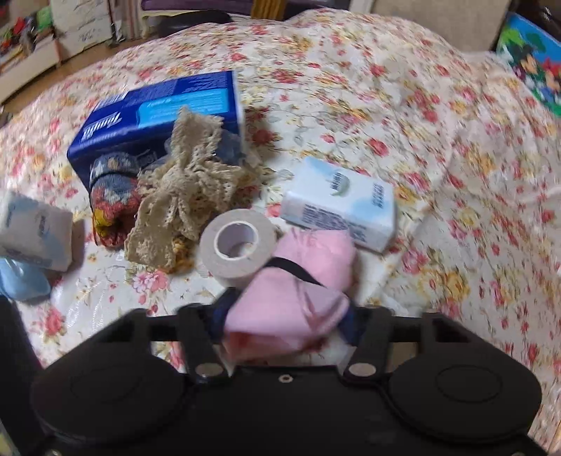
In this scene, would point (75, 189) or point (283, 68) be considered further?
point (283, 68)

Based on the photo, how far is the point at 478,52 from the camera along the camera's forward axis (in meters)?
0.378

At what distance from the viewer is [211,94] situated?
0.180 m

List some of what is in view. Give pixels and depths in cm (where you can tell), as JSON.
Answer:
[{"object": "black band", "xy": [290, 267]}, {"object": "tape roll", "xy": [235, 245], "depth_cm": 16.1}, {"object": "white tissue pack", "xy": [337, 203], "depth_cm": 15.9}, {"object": "floral bedspread", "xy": [385, 105], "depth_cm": 29.5}, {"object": "blue tissue box", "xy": [158, 112], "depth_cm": 16.7}, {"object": "beige lace cloth", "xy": [186, 185]}]

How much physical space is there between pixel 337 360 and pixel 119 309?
14.2cm

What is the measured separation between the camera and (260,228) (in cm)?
15.3

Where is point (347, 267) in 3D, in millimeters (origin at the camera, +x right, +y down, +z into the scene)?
(29, 17, 123)

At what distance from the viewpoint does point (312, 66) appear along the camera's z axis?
351 millimetres

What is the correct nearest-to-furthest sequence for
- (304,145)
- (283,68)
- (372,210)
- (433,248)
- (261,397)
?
(261,397), (372,210), (433,248), (304,145), (283,68)

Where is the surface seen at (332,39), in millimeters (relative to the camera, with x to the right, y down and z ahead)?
(73, -309, 336)

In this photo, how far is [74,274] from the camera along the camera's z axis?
150mm

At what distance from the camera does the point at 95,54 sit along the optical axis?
134.1 centimetres

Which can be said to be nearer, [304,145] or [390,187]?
[390,187]

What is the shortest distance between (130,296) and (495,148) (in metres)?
0.453

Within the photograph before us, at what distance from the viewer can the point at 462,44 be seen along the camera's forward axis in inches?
15.60

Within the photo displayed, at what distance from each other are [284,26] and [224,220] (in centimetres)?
43.5

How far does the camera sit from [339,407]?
0.149 ft

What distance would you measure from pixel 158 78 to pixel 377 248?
0.361m
